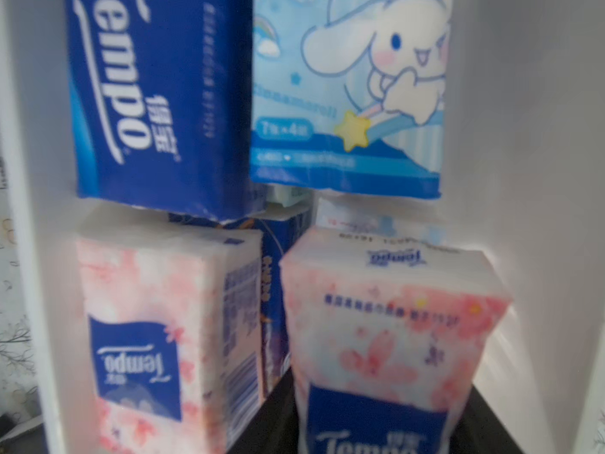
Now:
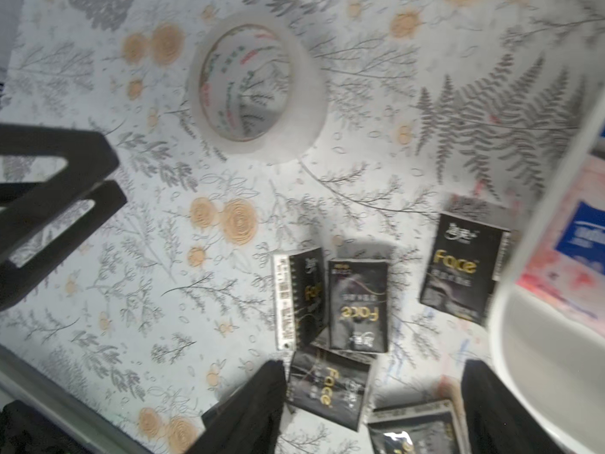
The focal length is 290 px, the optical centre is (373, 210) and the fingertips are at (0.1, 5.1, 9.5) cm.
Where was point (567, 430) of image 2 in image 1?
out of view
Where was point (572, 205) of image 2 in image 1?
[86, 327]
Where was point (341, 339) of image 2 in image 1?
out of view
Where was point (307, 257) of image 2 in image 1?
out of view
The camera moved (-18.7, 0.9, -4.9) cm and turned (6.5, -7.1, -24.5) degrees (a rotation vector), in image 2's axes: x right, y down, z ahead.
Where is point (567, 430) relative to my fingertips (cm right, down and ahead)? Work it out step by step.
Match in image 1: out of view, so can't triangulate
Depth by eye ≈ 14.6 cm
Right of the camera ≈ 9.8 cm
Down from the camera ≈ 10.4 cm
From the fingertips = (right, down, depth) - fingertips = (9.8, 10.4, 14.6) - (0.1, 5.1, 9.5) = (9.7, 5.3, 5.1) cm
Between the fingers? no
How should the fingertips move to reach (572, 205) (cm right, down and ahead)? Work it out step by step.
Match in image 1: (86, 327)
Lens distortion: small
With the camera's turn undone = (86, 327) rotated by (-6.5, 7.1, 24.5) degrees = (117, 236)
Disparity in x = 117 - 572 = -455 px
Pixels from centre = 117 - 373 = -256 px
Depth = (focal length × move right - pixels from centre × move ahead) / disparity = (290 × (-18.7) - (-256) × (-4.9)) / (-455) = (-5423 - 1254.4) / (-455) = -6677.4 / (-455) = 14.7 cm
Right of the camera = (x - centre x) × depth / focal length = (572 - 373) × 14.7 / 290 = 10.1 cm
Down from the camera = (y - centre y) × depth / focal length = (205 - 210) × 14.7 / 290 = -0.3 cm
From the fingertips = (right, down, depth) - fingertips = (10.1, -0.3, 14.7) - (0.1, 5.1, 9.5) = (10.0, -5.4, 5.2) cm
Between the fingers? no
